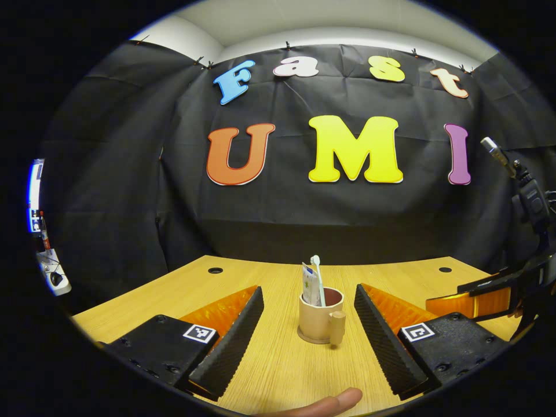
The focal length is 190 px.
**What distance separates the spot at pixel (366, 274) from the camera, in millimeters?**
around 492 millimeters

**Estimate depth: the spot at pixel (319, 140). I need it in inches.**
around 23.9 inches

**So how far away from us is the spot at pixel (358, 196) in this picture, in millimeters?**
around 578 millimeters

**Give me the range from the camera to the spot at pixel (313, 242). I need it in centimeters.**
around 61.5 centimeters

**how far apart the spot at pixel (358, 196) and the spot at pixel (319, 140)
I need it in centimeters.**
around 26.4 centimeters

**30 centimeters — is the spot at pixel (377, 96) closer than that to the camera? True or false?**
false

